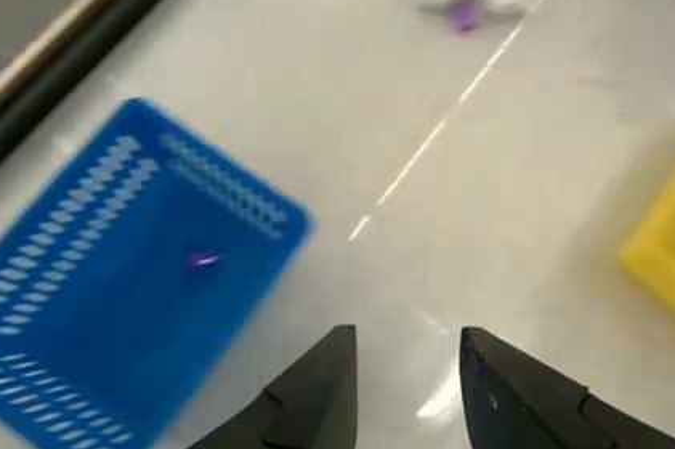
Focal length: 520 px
The camera is separated from the blue basket at (x=79, y=334) by 281 millimetres.
The span of the blue basket at (x=79, y=334) from edge to edge is 152 millimetres.
